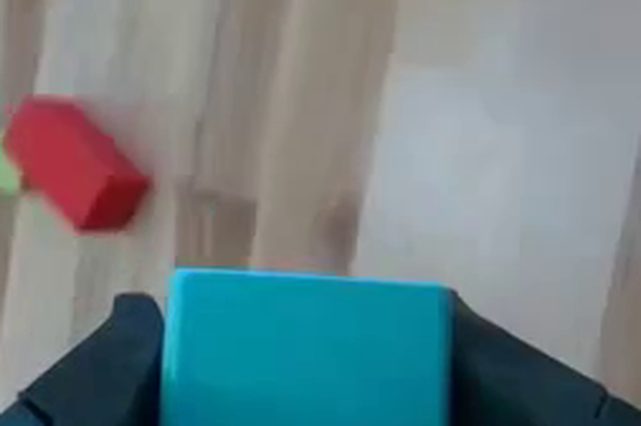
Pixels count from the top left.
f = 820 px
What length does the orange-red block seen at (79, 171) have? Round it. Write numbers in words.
Seven centimetres.

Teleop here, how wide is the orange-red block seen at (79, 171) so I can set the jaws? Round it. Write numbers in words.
Four centimetres.

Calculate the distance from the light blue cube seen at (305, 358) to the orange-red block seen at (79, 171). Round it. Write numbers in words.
Twenty-seven centimetres.

